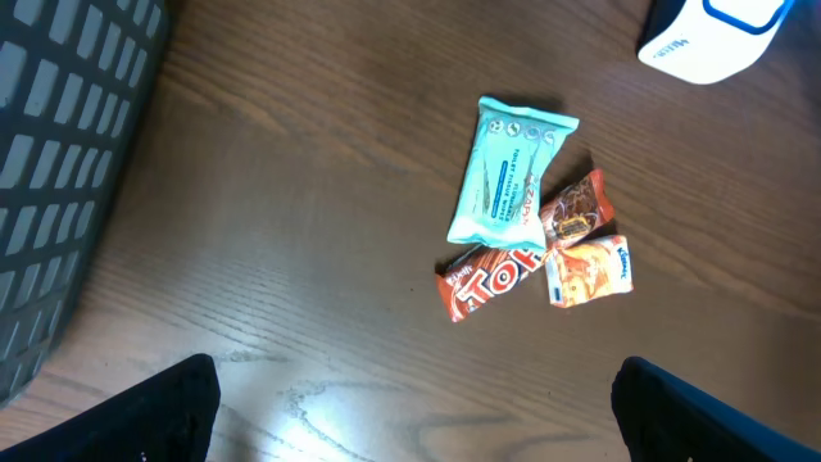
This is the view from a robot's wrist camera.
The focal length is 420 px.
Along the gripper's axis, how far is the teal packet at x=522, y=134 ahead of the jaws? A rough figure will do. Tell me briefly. Around 276 millimetres to go.
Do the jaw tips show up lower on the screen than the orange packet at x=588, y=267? Yes.
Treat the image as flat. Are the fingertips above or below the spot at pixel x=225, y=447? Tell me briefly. In the image, the fingertips are above the spot at pixel x=225, y=447.
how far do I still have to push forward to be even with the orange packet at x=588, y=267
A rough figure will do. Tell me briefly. About 249 millimetres along the axis.
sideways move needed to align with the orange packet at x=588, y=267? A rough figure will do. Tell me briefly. Looks like 156 millimetres to the right.
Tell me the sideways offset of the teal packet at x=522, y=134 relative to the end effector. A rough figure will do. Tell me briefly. 91 millimetres to the right, roughly.
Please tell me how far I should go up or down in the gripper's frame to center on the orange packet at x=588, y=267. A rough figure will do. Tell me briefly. Shift 120 millimetres down.
